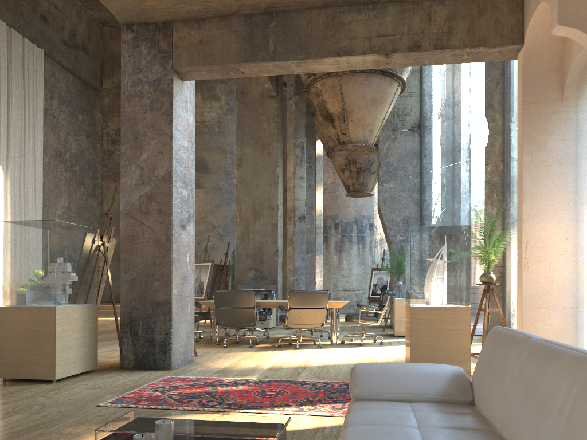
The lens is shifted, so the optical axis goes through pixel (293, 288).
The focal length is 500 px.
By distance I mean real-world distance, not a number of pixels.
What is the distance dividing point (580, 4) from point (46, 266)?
152 ft

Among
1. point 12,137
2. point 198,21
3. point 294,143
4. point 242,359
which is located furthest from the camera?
point 12,137

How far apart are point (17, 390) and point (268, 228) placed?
859 cm

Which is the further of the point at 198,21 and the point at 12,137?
the point at 12,137

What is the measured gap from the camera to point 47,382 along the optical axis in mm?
4795

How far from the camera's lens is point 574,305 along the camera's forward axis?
495 cm

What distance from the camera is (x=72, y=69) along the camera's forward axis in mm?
18304

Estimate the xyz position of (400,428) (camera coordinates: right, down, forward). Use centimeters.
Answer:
(40, 52, 187)

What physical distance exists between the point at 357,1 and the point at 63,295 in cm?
2441

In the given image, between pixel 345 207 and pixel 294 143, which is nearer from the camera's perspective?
pixel 294 143

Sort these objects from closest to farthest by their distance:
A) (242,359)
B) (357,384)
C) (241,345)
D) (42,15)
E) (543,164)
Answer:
(357,384), (543,164), (242,359), (241,345), (42,15)

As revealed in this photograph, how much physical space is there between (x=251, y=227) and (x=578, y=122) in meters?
20.6

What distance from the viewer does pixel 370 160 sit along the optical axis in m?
14.0

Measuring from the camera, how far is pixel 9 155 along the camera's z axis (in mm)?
14832

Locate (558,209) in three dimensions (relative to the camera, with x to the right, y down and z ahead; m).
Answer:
(2.62, -0.78, 4.98)

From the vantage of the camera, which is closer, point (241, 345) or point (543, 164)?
point (543, 164)

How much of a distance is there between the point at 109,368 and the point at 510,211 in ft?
62.2

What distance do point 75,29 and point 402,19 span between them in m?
17.5

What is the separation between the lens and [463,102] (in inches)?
1053

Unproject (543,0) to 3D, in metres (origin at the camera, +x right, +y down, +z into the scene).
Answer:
(2.19, -2.52, 4.41)

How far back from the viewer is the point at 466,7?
5067mm

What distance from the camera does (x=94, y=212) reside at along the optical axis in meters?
19.8

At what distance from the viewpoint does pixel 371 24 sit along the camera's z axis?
5.21 m
